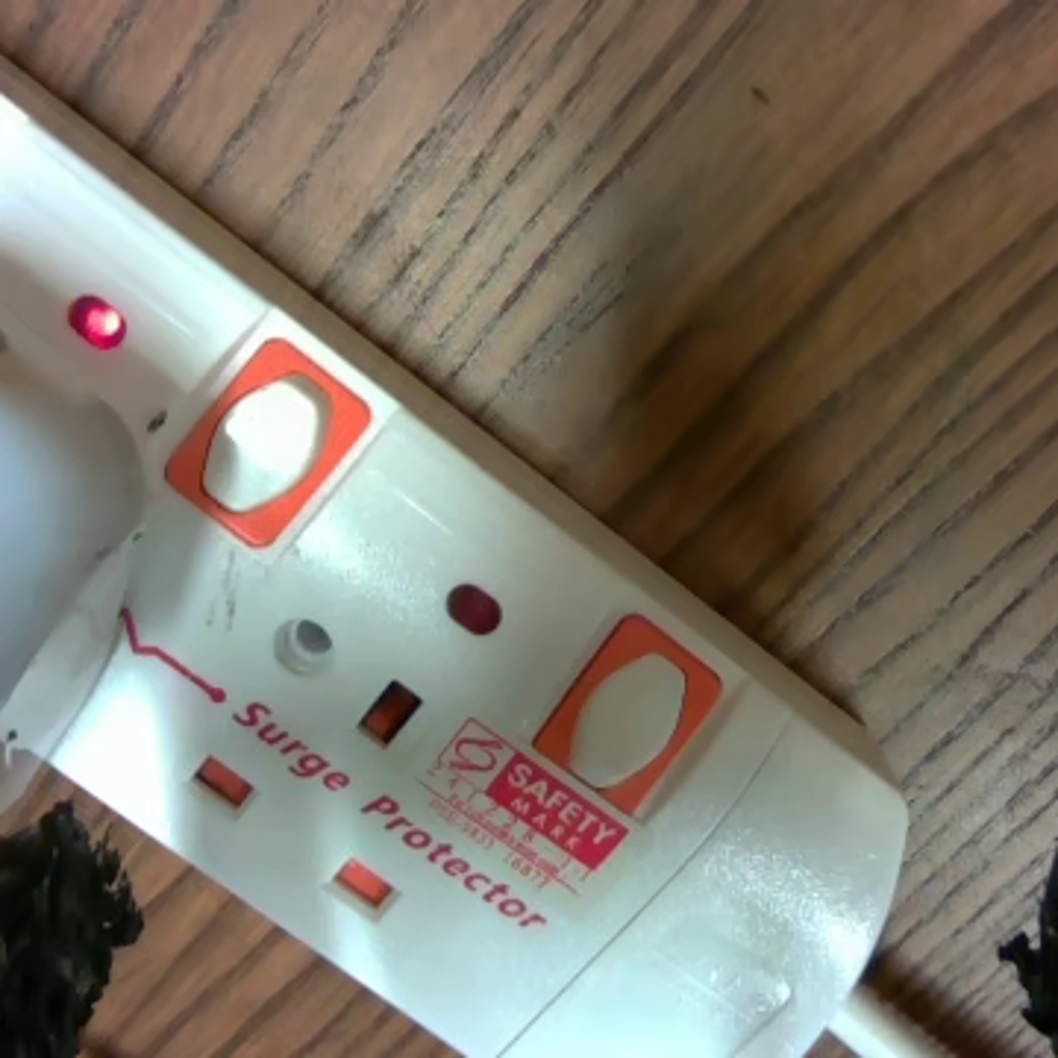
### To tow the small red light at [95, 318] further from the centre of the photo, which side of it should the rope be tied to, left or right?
Left

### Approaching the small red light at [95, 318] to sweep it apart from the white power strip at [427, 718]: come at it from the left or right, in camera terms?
Right

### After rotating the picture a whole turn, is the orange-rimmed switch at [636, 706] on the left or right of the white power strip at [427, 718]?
Right

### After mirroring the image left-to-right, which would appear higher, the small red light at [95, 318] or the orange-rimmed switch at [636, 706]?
The small red light

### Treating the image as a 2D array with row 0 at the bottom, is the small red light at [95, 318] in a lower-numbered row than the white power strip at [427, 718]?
No

